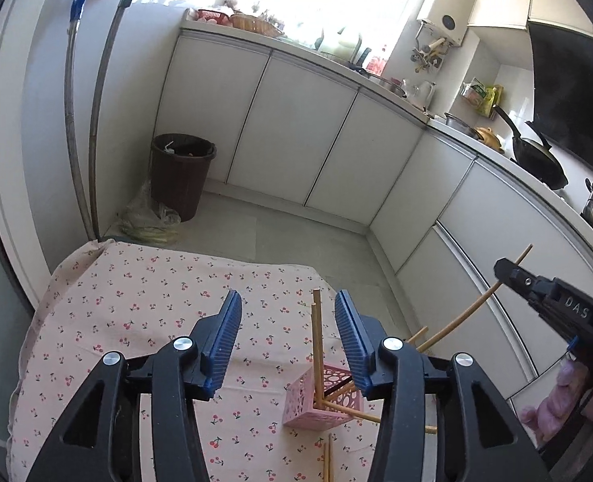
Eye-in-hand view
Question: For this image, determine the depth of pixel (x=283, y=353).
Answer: about 0.386 meters

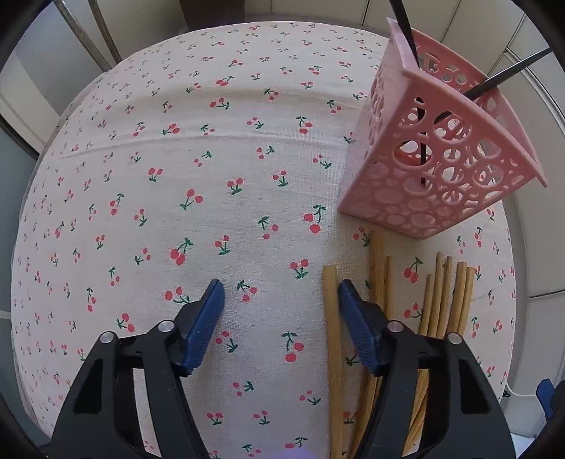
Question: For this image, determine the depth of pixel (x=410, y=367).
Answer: about 0.053 meters

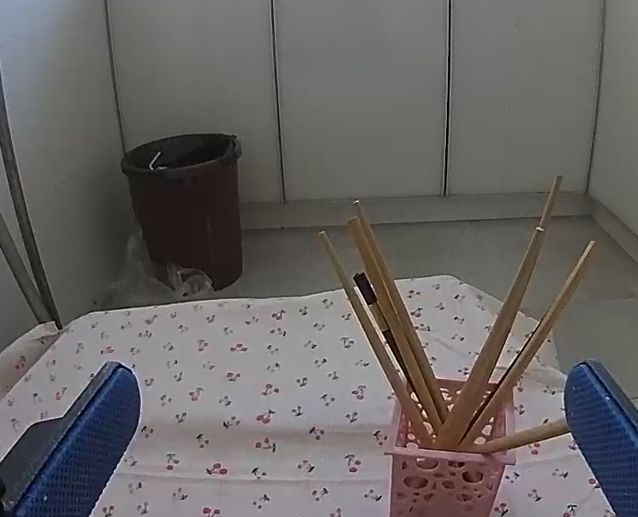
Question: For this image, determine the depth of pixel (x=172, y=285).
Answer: about 1.040 meters

